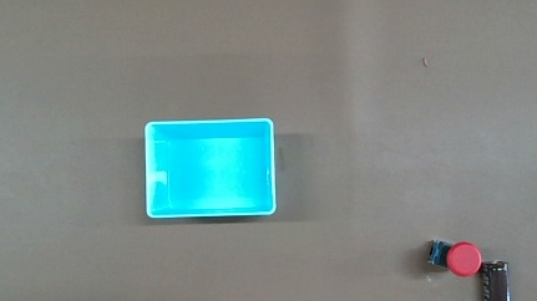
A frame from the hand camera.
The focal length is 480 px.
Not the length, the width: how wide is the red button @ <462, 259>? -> roughly 3.8 cm
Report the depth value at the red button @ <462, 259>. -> I'd say 52.8 cm.
